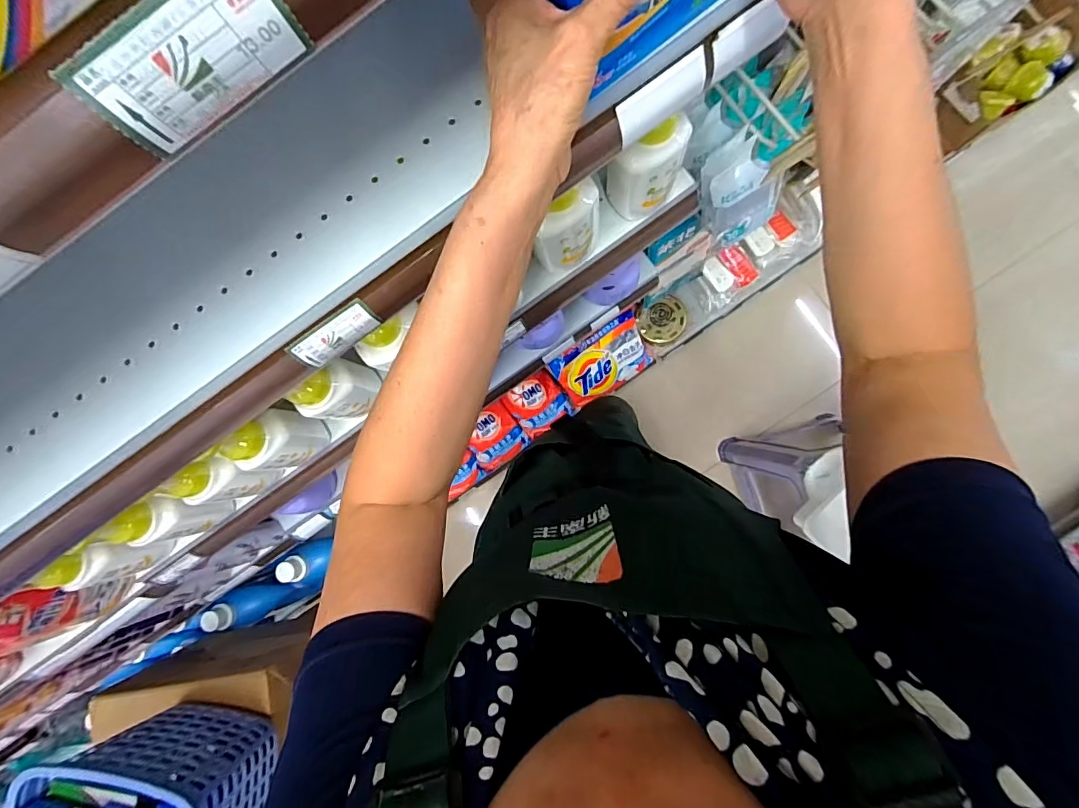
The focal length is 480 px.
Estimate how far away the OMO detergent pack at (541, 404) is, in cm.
127.8
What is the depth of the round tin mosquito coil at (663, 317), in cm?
131.0
